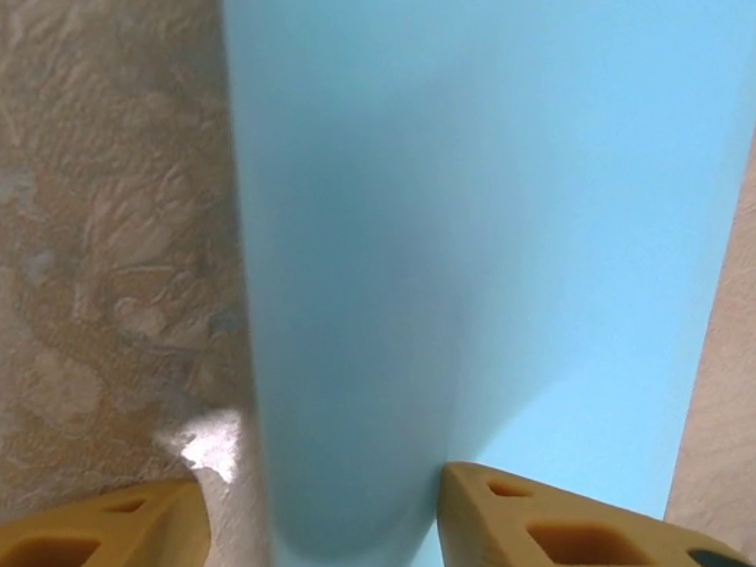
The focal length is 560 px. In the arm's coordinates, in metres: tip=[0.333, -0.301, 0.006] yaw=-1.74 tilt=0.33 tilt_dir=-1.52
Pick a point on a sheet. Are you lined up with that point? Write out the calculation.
Sheet: pixel (469, 202)
Where the gripper would land: (307, 486)
Offset right in the picture ~ 0.024 m
Offset up in the picture ~ 0.047 m
Picture right, in the arm's axes = (cos(yaw), sin(yaw)) = (cos(-1.74), sin(-1.74)) = (-0.168, -0.986)
Picture up, in the arm's axes = (-sin(yaw), cos(yaw)) = (0.986, -0.168)
Move = offset right * picture right + offset up * picture up = 0.024 * (-0.168, -0.986) + 0.047 * (0.986, -0.168) = (0.042, -0.032) m
Target = tip + move = (0.333, -0.301) + (0.042, -0.032) = (0.375, -0.333) m
Distance to move = sqrt(0.042**2 + (-0.032)**2) = 0.053 m
Lined up (within 0.02 m)? 0.053 >= 0.02, so no
